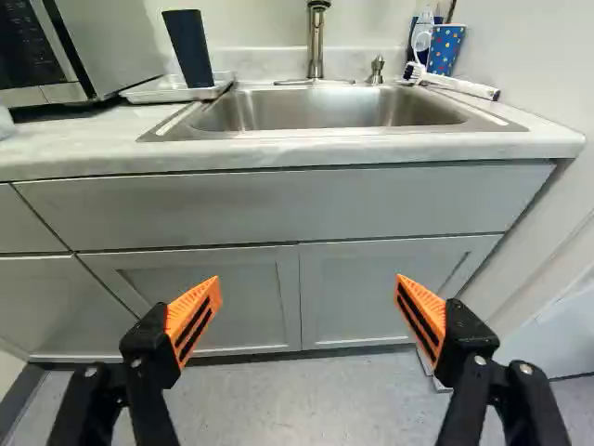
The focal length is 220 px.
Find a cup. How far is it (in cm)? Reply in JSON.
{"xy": [448, 36], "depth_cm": 59.7}
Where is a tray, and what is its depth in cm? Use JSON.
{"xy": [180, 93], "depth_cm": 51.7}
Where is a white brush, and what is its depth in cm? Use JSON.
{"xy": [415, 73], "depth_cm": 64.3}
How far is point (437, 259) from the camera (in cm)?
53.9
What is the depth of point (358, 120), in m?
0.742
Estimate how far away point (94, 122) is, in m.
0.433
